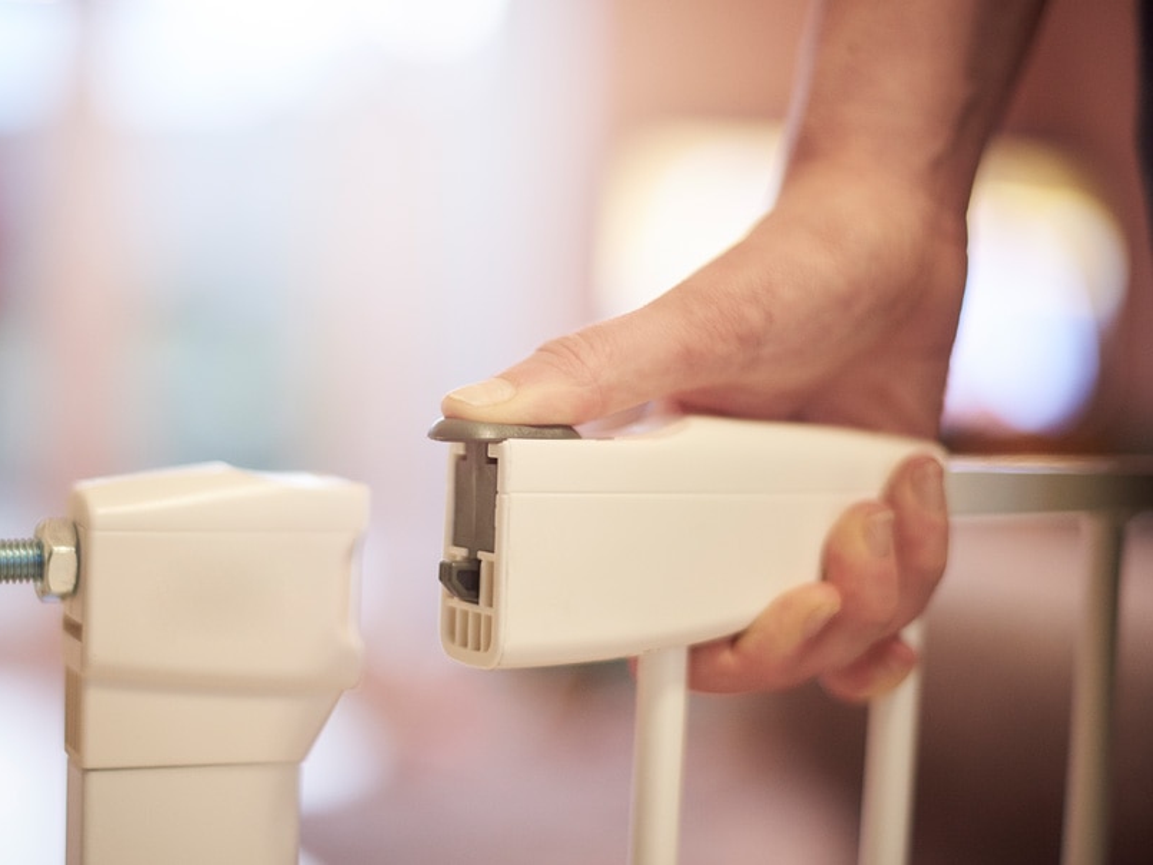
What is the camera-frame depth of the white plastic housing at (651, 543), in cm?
35.8
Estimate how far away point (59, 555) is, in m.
0.329
